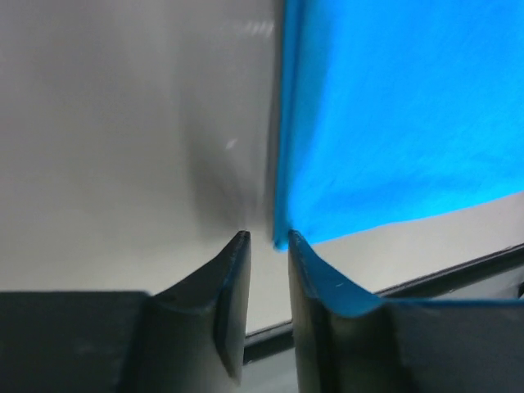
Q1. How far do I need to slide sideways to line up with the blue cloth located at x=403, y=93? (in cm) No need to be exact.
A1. 6 cm right

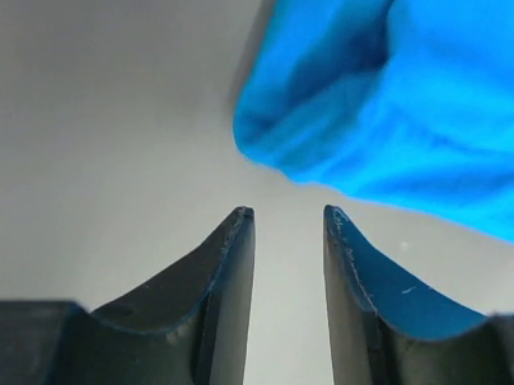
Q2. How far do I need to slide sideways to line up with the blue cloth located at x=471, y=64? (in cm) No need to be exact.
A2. 7 cm right

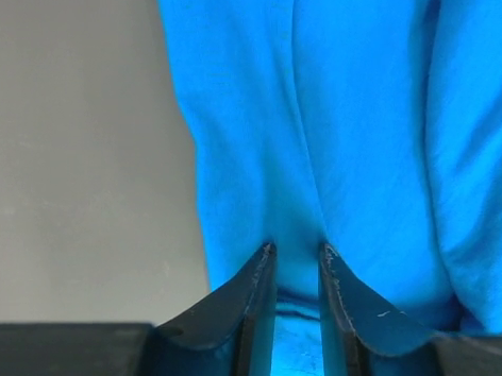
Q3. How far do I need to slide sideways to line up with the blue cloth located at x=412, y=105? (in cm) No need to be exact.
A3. 4 cm right

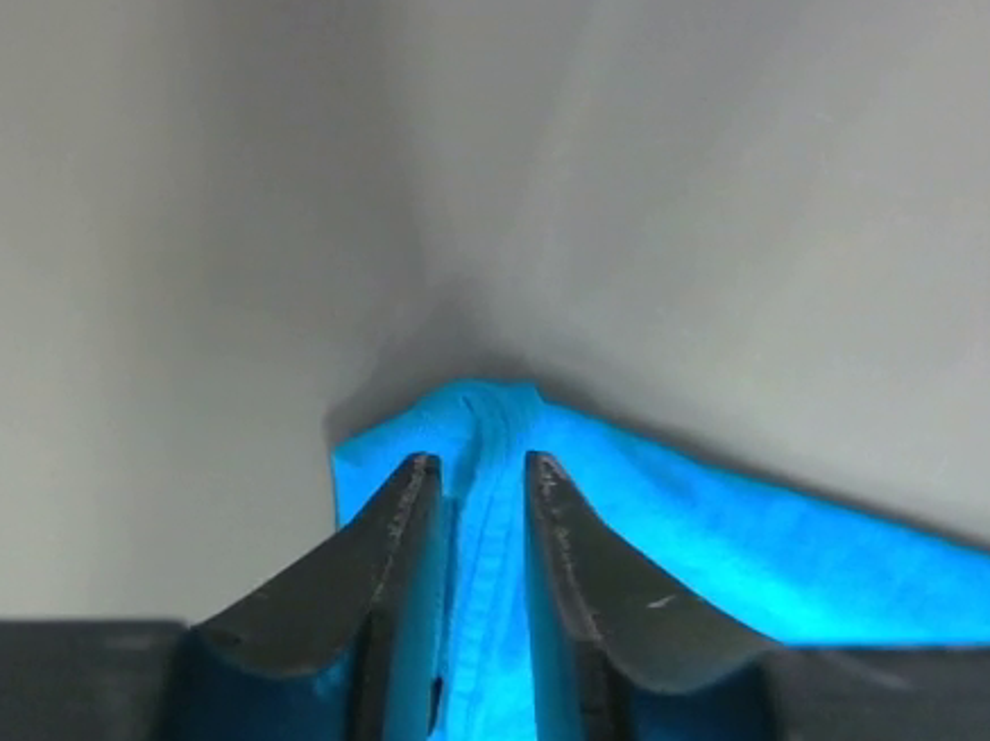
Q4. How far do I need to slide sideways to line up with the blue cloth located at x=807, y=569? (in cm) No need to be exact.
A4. 7 cm right

